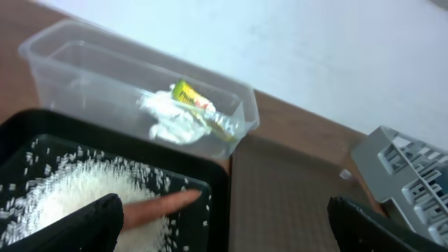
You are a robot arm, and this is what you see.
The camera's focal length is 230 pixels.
Prompt: What advance is still needed to bring the fingertips level with the loose rice at <76, 189> (cm)? Answer in a sentence.
Response: The axial distance from the jaws to the loose rice at <76, 189> is 13.1 cm.

Prompt: Estimate the camera's range to the printed wrapper at <192, 98>. Answer in cm. Answer in a sentence.
Response: From the lens, the printed wrapper at <192, 98> is about 40.6 cm away.

Prompt: Lateral offset direction of the orange carrot at <164, 205> relative to the TCP: left or right? Answer in a sentence.
Response: To center on the orange carrot at <164, 205>, the arm must translate left.

Prompt: What is the remaining forward travel for the fingers to reach the orange carrot at <164, 205> (cm)? Answer in a sentence.
Response: Only counting the approach direction, the orange carrot at <164, 205> is forward of the fingertip plane by 13.1 cm.

Prompt: Need to know: does aligning with the loose rice at <76, 189> require a leftward move of the jaws? Write 1 for yes and 0 for no.
Response: 1

Prompt: How far in the gripper's pointing direction does the shallow black tray at <218, 192> lie beyond the fingertips (cm)? Answer in a sentence.
Response: Ignoring sideways offset, the shallow black tray at <218, 192> is ahead of the fingertips along the approach axis by 17.6 cm.

Prompt: how far left-right is the printed wrapper at <192, 98> relative to the hand
Answer in cm. Answer in a sentence.
Response: Centering the tool tip on the printed wrapper at <192, 98> calls for a sideways translation of 5.9 cm left.

Prompt: Quick one: lateral offset from the jaws to the crumpled tissue at <171, 122> (cm)? Answer in a sentence.
Response: The lateral offset of the crumpled tissue at <171, 122> from the gripper fingertips is 8.0 cm left.

